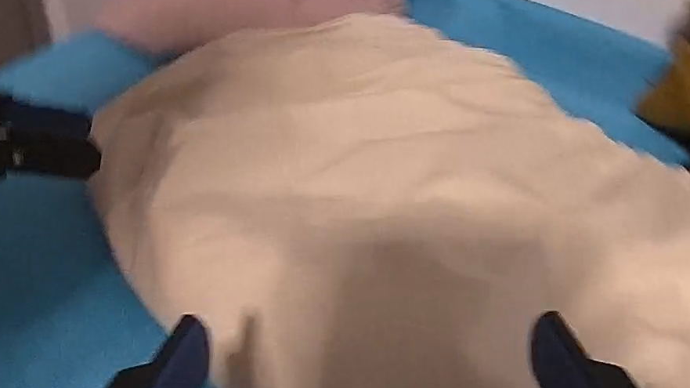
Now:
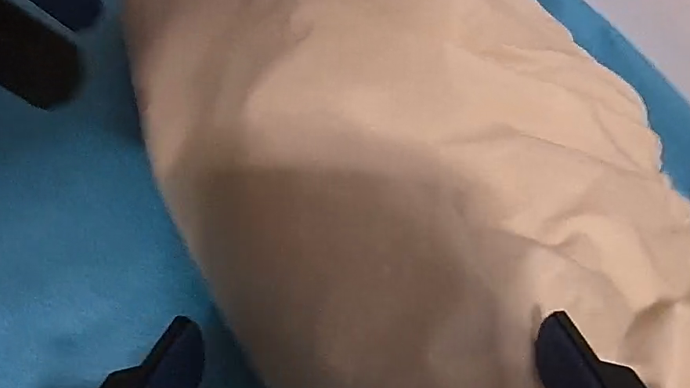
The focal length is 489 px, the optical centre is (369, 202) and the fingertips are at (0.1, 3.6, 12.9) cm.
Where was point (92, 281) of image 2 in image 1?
[110, 358]
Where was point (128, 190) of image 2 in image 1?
[126, 308]
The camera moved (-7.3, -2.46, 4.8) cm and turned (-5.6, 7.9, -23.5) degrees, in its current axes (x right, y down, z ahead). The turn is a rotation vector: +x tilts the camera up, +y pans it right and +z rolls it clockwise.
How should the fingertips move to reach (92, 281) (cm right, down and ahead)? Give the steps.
Same point in image 1: (110, 358)
Lens distortion: too large to triangulate
Estimated depth ≈ 12.7 cm
Right of the camera ≈ -8.2 cm
Down from the camera ≈ 2.3 cm
Offset = (right, down, depth) - fingertips = (-8.2, 2.3, 12.7) - (0.1, 3.6, 12.9) = (-8.3, -1.3, -0.2) cm
Would the fingertips close on that exact spot? no
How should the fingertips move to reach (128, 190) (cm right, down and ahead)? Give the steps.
Same point in image 1: (126, 308)
Lens distortion: too large to triangulate
Estimated depth ≈ 15.1 cm
Right of the camera ≈ -8.1 cm
Down from the camera ≈ -0.4 cm
Offset = (right, down, depth) - fingertips = (-8.1, -0.4, 15.1) - (0.1, 3.6, 12.9) = (-8.2, -4.0, 2.2) cm
Would the fingertips close on that exact spot? no
